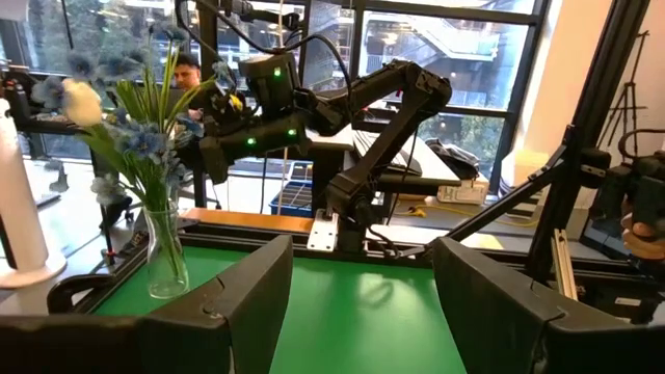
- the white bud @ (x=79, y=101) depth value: 340 millimeters
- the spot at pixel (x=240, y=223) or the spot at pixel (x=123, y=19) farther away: the spot at pixel (x=123, y=19)
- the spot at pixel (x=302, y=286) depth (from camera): 561 millimeters
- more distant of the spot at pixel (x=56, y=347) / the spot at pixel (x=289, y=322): the spot at pixel (x=289, y=322)
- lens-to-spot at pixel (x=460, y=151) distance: 3235 millimeters
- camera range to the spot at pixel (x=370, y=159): 628 millimeters
